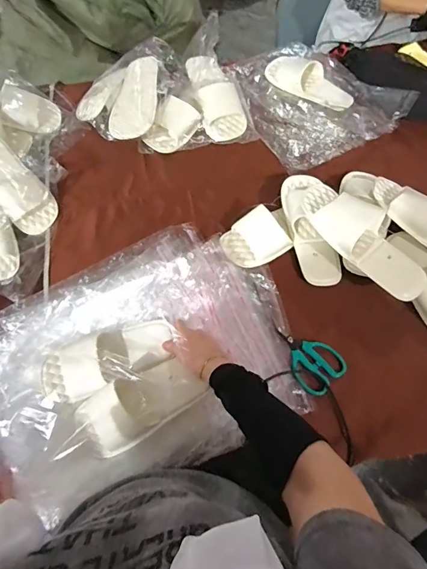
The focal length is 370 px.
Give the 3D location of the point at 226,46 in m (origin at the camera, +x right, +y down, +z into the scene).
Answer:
(0.079, -1.460, 2.284)

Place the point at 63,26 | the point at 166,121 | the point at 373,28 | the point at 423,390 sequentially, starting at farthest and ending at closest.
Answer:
the point at 63,26 → the point at 373,28 → the point at 166,121 → the point at 423,390

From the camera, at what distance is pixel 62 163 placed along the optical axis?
2.830 ft

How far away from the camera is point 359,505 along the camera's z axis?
34.8 cm

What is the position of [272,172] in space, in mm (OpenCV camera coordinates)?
(133, -254, 844)

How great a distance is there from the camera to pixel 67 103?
942 millimetres

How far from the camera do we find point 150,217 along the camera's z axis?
818 millimetres

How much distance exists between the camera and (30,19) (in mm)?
1423

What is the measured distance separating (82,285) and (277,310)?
1.176 ft

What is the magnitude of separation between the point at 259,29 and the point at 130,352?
2.322 meters

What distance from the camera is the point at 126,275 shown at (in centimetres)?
66.7

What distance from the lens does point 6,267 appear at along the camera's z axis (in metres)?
0.732

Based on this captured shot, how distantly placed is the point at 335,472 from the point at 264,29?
8.272 feet

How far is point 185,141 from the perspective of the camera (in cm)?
86.4

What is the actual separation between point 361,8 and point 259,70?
36.1 cm

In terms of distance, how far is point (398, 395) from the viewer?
64.5 centimetres

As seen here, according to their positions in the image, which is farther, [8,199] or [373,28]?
[373,28]

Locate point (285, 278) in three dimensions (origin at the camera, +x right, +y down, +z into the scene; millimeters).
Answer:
(141, -12, 724)

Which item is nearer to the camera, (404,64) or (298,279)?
(298,279)

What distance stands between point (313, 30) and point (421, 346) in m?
1.143

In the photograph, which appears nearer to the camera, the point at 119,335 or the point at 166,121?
the point at 119,335

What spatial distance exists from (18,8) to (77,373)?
1.522 m

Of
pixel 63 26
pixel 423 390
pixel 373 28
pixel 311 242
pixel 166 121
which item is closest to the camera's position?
pixel 423 390
